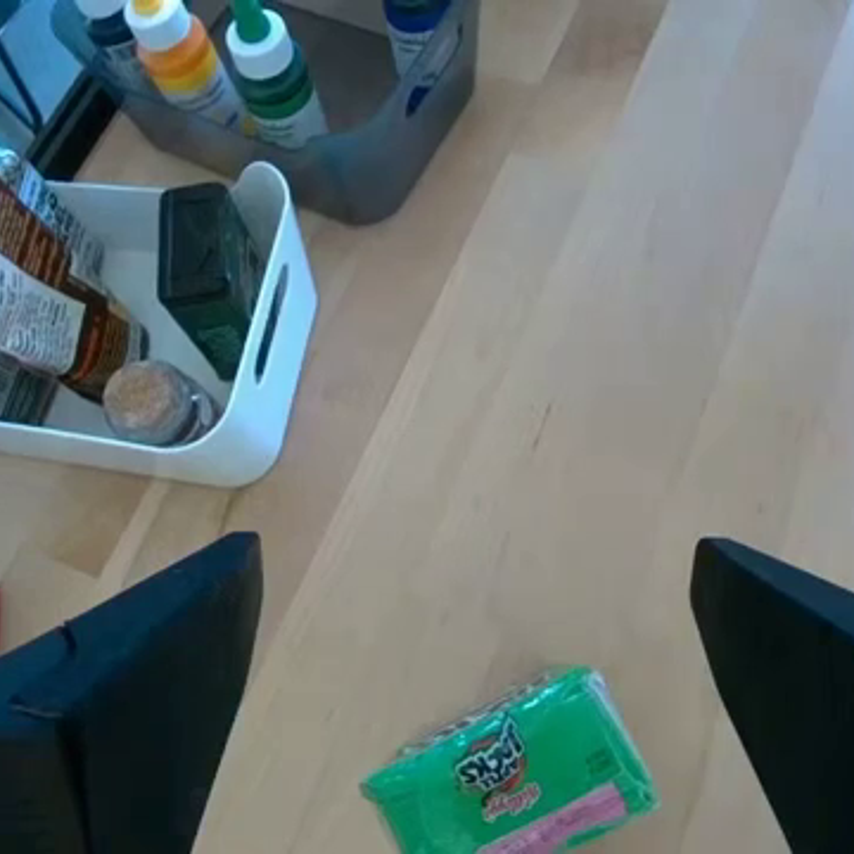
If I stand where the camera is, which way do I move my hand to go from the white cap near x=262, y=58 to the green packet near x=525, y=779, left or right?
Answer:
right
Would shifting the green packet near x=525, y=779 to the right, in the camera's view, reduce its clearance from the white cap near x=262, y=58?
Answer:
no
